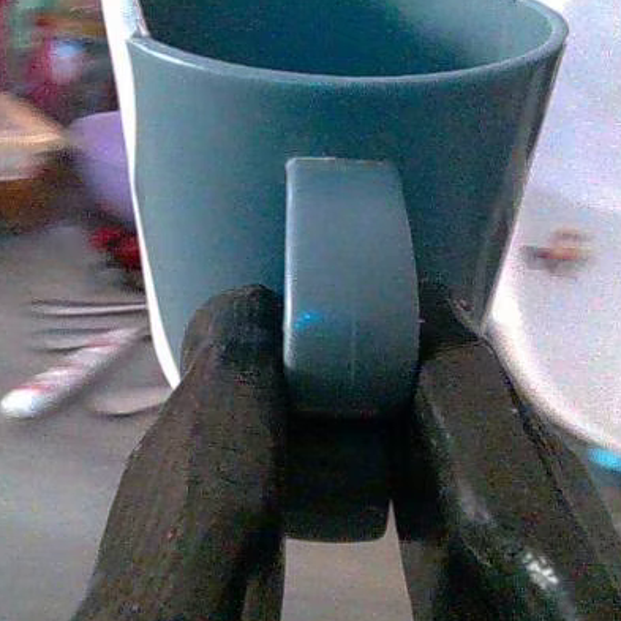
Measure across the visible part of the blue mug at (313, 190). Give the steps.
Real size ~ 6.8 cm
Edge pixels: (133, 190), (520, 190)
Size in pixels = 520 - 133 = 387 px
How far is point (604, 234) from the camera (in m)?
0.30
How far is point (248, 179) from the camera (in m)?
0.09
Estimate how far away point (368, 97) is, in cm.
8.0
